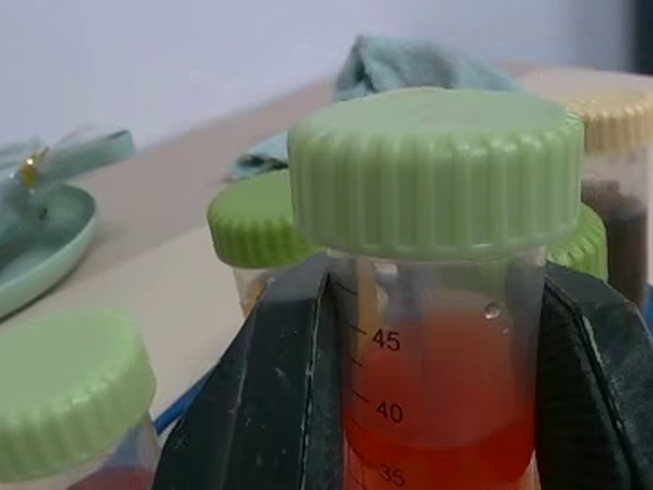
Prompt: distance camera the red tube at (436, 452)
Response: 8.4 cm

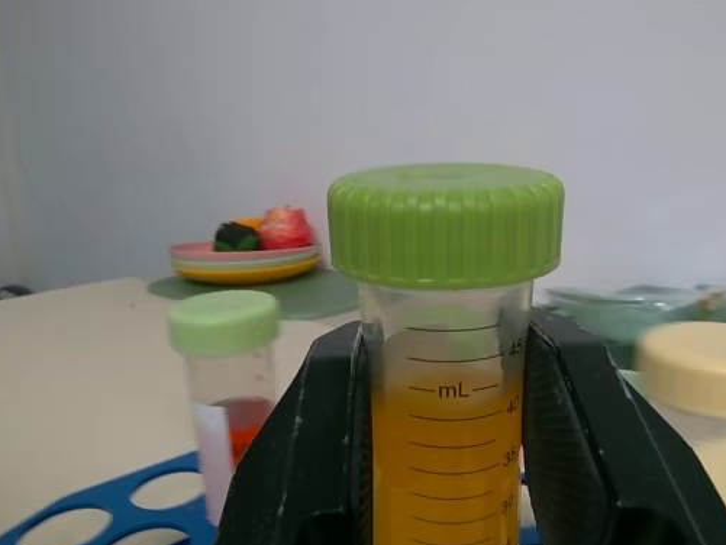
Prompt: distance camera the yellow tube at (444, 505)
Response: 8.6 cm

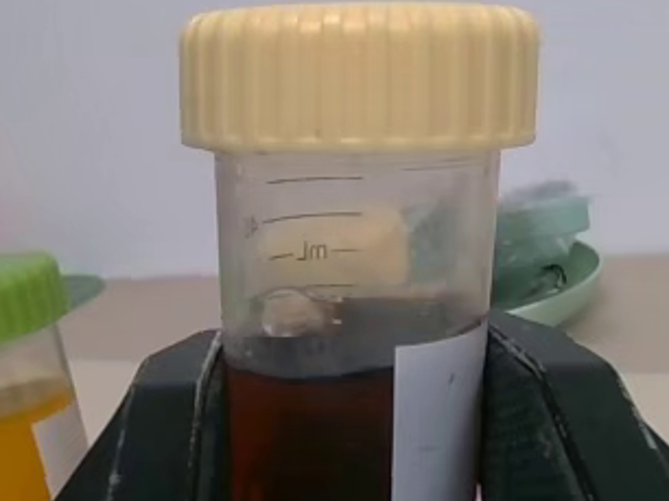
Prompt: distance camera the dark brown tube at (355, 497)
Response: 8.1 cm

